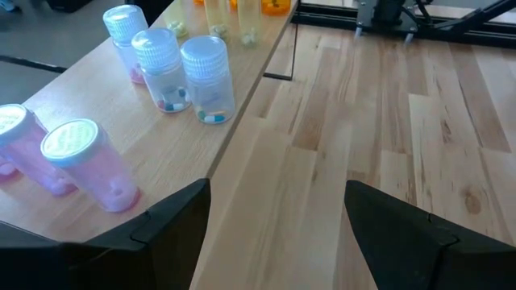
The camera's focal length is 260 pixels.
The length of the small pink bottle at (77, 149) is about 6 cm.
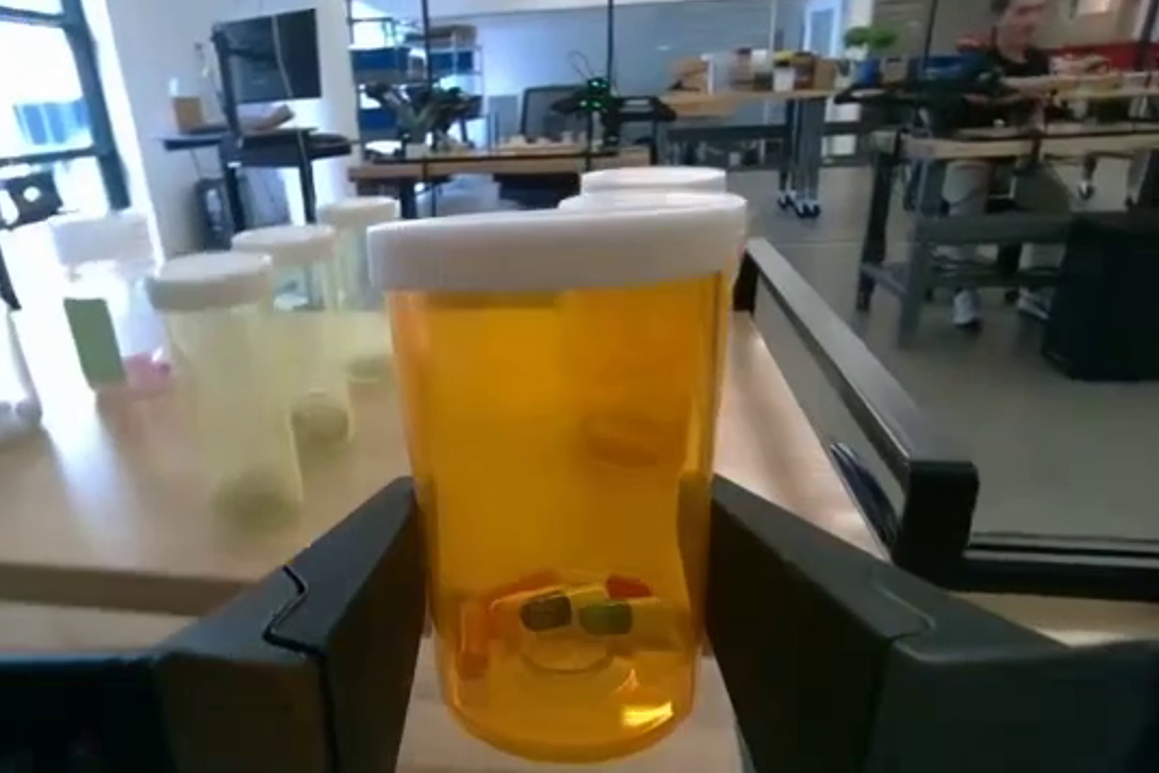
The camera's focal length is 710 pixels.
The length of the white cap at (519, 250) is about 4 cm.
